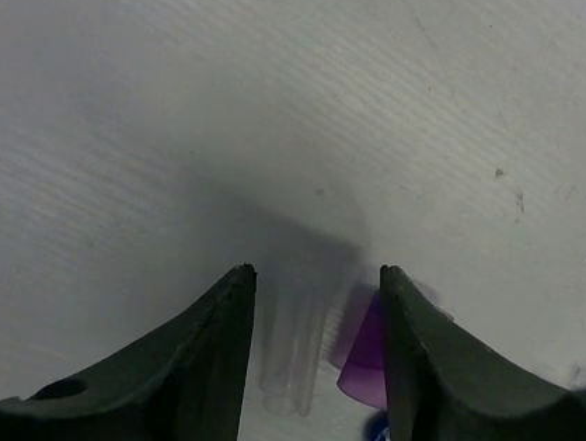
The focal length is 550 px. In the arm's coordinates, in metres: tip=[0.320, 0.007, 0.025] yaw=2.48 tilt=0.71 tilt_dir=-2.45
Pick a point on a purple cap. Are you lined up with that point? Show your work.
Purple cap: at (366, 356)
Where the gripper would land if lowered vertically: (318, 264)
Offset right in the image ≈ 0.013 m
Offset up in the image ≈ -0.027 m
Image right, in the arm's axes = (cos(yaw), sin(yaw)) = (cos(2.48), sin(2.48)) = (-0.789, 0.614)
Image up, in the arm's axes = (-sin(yaw), cos(yaw)) = (-0.614, -0.789)
Move = offset right * image right + offset up * image up = 0.013 * (-0.789, 0.614) + (-0.027) * (-0.614, -0.789) = (0.006, 0.029) m
Goal = tip + move = (0.320, 0.007) + (0.006, 0.029) = (0.326, 0.036) m
Distance to move = sqrt(0.006^2 + 0.029^2) = 0.030 m
Lined up (within 0.02 m)? 0.030 >= 0.02, so no
